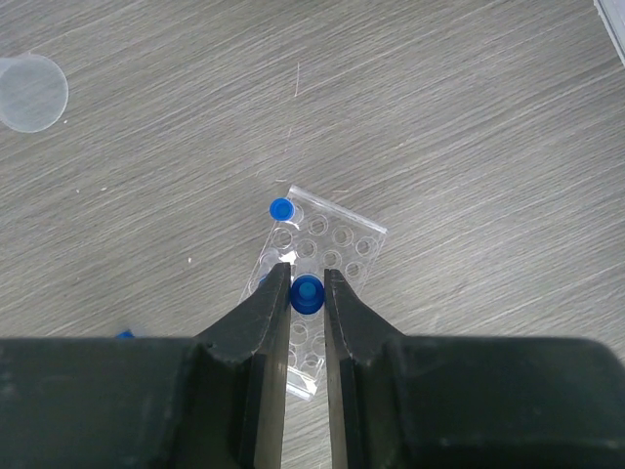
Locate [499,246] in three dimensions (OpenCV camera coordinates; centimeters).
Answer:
(14.3, 1.0, 29.4)

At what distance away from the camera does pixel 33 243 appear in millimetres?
307

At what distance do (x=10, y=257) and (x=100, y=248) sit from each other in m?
0.07

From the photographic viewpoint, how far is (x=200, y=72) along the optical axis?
1.003 feet

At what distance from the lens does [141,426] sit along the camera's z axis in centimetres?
3.0

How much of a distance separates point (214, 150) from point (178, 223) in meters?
0.06

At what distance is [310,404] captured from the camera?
29.6 centimetres

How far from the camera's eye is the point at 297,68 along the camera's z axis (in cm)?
30.3

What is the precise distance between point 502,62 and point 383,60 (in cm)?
9.3

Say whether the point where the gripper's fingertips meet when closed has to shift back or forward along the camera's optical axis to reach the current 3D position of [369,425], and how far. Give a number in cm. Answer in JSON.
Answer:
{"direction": "back", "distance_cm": 9.8}

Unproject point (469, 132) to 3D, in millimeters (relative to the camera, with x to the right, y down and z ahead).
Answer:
(121, -79, 297)

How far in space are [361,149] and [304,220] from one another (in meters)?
0.07

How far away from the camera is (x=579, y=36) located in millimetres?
296

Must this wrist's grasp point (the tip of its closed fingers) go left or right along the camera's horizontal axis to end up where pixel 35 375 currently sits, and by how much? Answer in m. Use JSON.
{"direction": "left", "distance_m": 0.021}

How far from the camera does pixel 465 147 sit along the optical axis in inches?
11.69

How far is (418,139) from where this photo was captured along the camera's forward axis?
0.979ft

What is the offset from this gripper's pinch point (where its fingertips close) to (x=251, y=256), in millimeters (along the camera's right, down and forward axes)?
(-46, -1, 151)

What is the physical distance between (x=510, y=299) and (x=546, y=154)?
0.12 meters

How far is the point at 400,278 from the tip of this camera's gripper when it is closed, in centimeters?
16.3

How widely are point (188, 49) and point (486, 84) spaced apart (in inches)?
9.41

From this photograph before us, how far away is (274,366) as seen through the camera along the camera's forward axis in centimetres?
8.3

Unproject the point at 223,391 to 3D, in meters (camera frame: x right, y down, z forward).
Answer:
(-0.011, 0.020, 0.048)
